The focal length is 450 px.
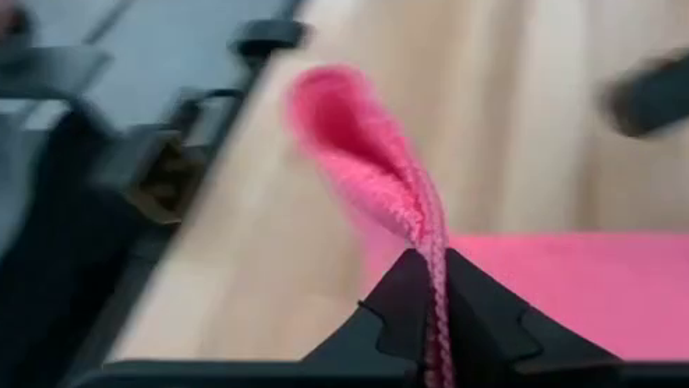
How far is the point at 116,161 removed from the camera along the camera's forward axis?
0.252m

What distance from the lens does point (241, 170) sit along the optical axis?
298 millimetres

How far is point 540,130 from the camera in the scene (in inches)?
10.12

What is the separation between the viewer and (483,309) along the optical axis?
72 mm

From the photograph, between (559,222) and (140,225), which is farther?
(140,225)

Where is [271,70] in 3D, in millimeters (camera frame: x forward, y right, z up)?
(345, -55, 93)

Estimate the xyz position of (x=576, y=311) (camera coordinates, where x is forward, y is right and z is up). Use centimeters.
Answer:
(20.0, 10.7, -5.4)

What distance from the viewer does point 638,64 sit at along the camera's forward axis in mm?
264

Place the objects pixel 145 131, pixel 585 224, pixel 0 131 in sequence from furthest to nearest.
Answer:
1. pixel 0 131
2. pixel 145 131
3. pixel 585 224

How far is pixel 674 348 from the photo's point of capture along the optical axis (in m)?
0.181

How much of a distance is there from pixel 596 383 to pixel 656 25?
0.329 metres

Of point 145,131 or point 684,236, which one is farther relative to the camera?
point 145,131

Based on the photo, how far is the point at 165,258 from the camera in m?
0.276

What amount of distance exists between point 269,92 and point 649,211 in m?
0.252

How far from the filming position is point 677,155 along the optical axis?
0.743 ft

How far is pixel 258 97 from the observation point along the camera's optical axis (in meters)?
0.333

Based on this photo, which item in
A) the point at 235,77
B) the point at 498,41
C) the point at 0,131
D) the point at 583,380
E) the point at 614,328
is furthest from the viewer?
the point at 0,131

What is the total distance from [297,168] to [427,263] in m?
0.201

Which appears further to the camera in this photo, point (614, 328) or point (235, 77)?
point (235, 77)

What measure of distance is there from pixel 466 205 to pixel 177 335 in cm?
16.9

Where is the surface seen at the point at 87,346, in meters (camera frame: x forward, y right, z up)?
(0.257, -0.139, -0.083)

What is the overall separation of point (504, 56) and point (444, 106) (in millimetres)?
59

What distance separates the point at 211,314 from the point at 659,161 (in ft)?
0.835
